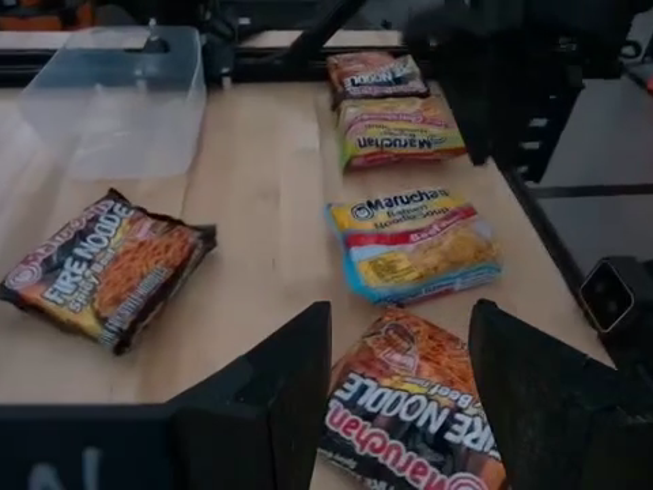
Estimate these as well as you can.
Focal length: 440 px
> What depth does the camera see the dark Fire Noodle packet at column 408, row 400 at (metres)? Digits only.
0.260
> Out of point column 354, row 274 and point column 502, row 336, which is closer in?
point column 502, row 336
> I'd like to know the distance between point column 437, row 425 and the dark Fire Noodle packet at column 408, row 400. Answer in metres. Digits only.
0.021
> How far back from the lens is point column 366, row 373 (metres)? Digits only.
0.275
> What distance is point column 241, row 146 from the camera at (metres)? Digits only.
0.510
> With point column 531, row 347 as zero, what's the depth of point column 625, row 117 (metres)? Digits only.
2.237
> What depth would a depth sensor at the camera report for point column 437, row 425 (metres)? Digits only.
0.249
